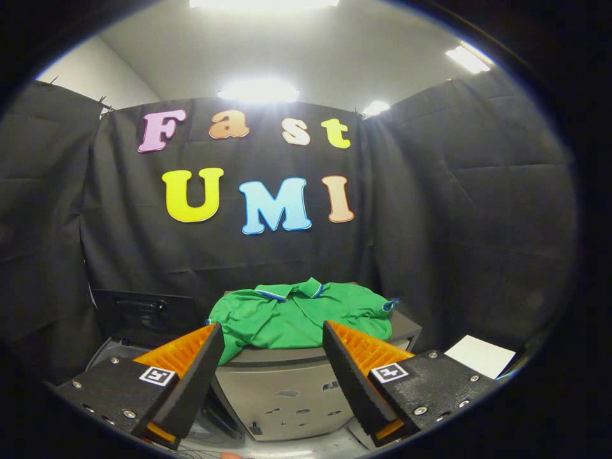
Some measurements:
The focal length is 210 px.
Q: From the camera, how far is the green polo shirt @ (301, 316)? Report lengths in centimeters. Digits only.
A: 37
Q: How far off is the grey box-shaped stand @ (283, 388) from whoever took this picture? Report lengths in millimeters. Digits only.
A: 264
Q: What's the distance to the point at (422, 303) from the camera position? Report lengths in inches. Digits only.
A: 35
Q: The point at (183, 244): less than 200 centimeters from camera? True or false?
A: True.
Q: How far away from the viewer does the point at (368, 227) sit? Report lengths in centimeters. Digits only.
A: 124
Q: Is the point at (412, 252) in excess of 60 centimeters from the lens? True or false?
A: True.
